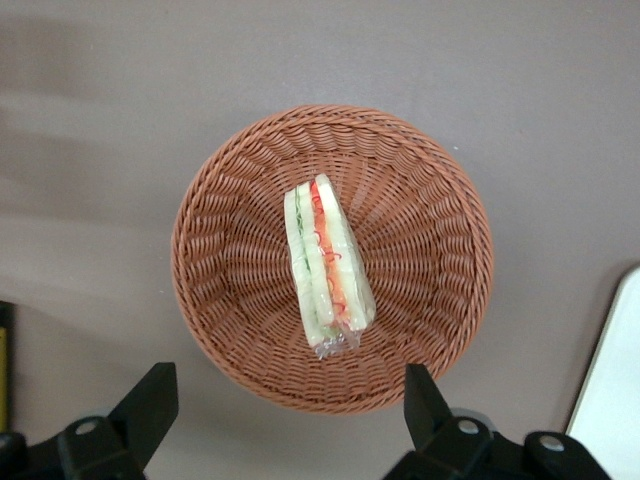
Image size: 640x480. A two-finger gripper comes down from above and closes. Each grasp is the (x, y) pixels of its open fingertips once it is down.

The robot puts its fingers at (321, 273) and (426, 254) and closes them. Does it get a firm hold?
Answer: No

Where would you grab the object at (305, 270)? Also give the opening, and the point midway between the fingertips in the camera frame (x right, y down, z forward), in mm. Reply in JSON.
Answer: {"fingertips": [[290, 303], [372, 283]], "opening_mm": 67, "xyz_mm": [6, 38, 308]}

